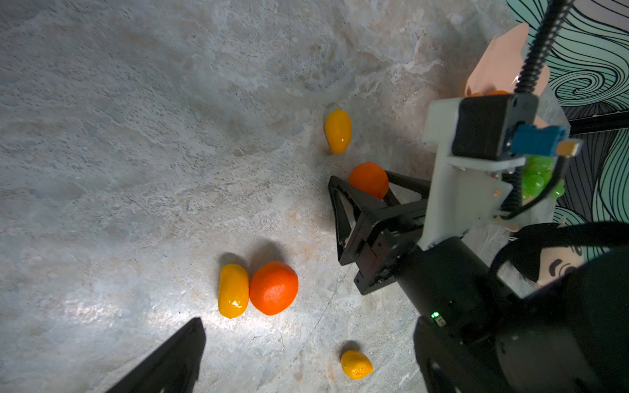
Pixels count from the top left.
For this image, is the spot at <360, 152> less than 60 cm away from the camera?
yes
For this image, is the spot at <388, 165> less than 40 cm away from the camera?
yes
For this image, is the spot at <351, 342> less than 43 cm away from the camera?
yes
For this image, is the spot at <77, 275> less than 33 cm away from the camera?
yes
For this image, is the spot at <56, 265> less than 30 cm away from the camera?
yes
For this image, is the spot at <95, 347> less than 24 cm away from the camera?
yes
